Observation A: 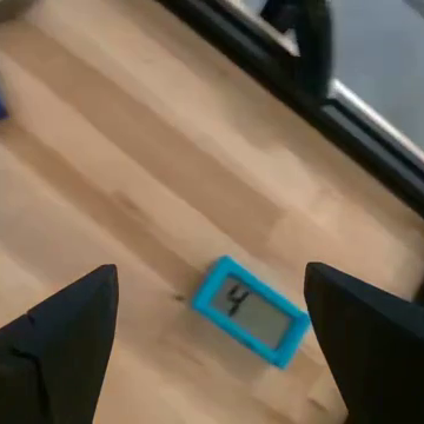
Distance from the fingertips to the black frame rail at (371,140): 18.1 centimeters.
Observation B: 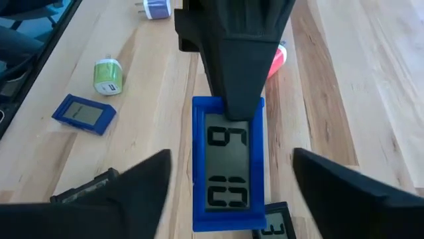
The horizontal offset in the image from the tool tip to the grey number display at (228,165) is 0.5 centimeters left.
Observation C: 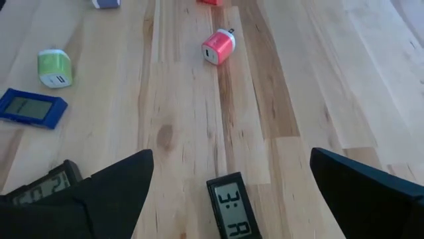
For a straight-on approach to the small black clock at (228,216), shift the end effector 0.0 centimeters left and 9.5 centimeters down.
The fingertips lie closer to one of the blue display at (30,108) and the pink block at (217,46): the pink block.
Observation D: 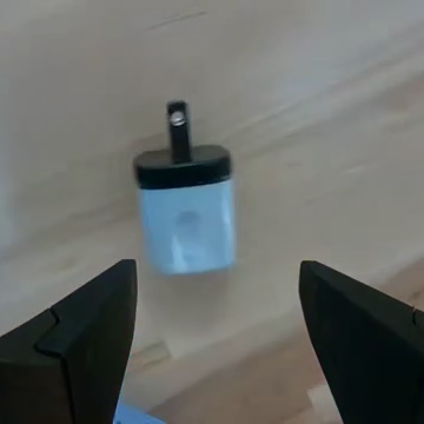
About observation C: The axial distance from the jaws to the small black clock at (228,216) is 5.6 centimeters.
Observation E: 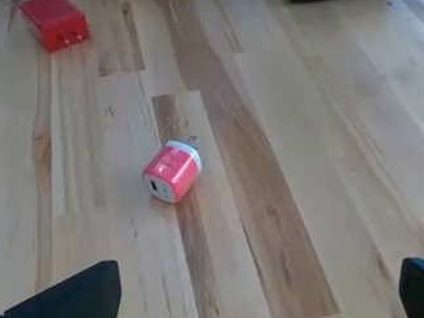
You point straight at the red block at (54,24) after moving 17.9 centimeters left and 7.4 centimeters up.
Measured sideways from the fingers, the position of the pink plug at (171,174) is 5.2 centimeters left.
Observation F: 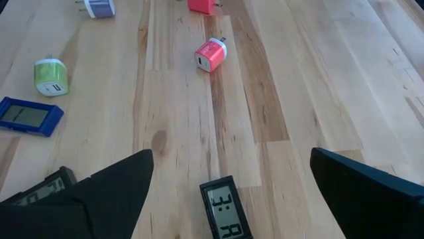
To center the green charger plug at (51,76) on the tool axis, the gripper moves 20.4 centimeters left and 1.4 centimeters up.
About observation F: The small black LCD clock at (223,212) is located 11.8 centimeters from the end effector's fingertips.
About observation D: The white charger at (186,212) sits 11.2 centimeters from the camera.
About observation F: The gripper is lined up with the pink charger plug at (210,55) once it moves 1.9 centimeters left and 3.5 centimeters up.
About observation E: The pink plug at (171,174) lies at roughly 29.3 centimeters from the camera.
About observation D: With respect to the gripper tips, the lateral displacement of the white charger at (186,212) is 0.9 centimeters left.
